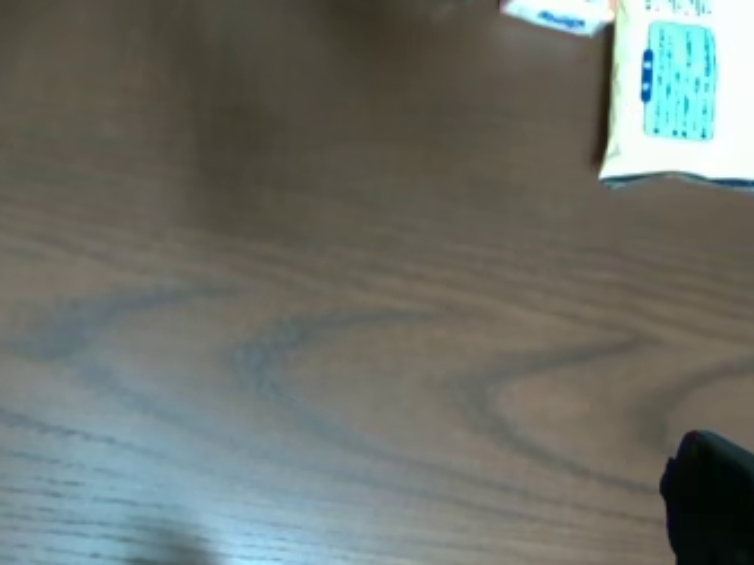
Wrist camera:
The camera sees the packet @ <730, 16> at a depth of 36 cm.
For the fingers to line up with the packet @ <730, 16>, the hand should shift 21 cm right.
